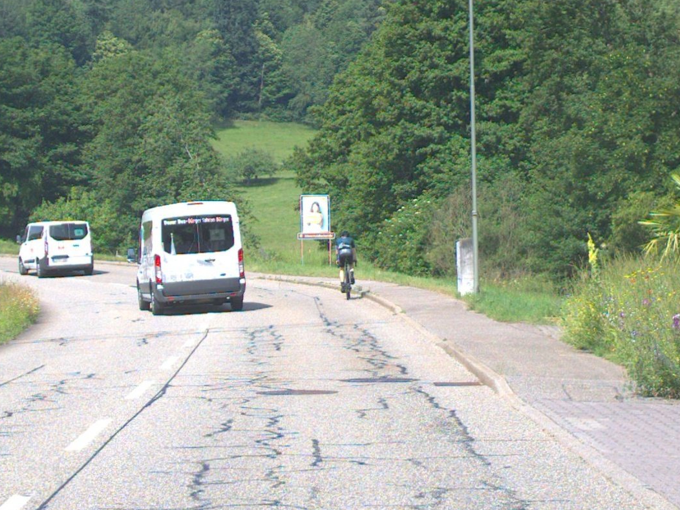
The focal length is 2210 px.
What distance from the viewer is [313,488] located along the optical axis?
1358cm

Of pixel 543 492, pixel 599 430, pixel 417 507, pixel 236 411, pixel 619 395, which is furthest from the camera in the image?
pixel 619 395

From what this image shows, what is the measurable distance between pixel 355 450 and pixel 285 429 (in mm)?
1517

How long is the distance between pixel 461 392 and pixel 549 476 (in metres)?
7.30

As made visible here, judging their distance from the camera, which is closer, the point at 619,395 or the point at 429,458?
the point at 429,458

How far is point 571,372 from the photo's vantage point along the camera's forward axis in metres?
22.9

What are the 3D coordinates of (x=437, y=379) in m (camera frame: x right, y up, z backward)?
(1.03, -1.30, -23.27)

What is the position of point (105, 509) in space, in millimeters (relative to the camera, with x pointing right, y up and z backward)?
(-1324, -1425, -12448)

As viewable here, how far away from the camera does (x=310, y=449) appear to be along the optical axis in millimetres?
15973

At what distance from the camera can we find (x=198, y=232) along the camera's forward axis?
47385 millimetres

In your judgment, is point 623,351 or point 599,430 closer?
point 599,430

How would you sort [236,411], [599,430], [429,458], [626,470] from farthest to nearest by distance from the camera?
1. [236,411]
2. [599,430]
3. [429,458]
4. [626,470]

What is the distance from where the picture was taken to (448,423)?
18.2 m

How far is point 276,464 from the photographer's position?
48.8 ft

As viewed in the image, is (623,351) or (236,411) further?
(623,351)

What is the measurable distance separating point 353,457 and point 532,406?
14.8 feet

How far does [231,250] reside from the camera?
47.6 metres

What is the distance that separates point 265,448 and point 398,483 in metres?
2.32

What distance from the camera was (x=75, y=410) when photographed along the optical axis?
19.7 m

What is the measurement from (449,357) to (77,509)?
47.5ft

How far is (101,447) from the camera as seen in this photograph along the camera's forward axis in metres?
16.1

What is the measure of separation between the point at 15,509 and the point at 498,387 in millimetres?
10289

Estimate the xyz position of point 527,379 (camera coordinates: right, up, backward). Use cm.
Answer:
(188, -125, -2232)
